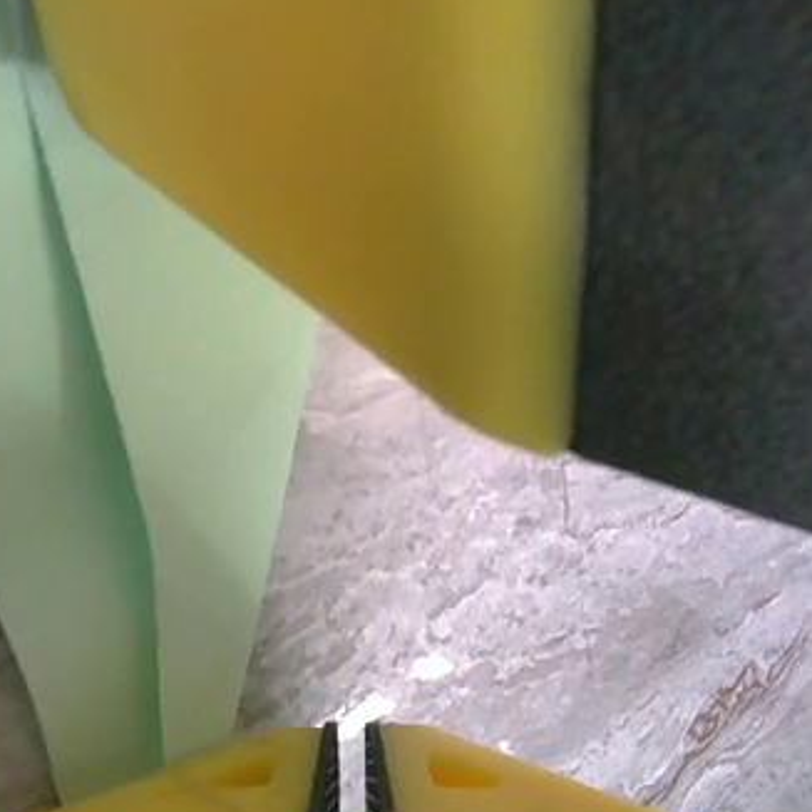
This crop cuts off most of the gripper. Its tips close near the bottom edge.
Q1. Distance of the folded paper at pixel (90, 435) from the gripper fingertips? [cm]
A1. about 4 cm

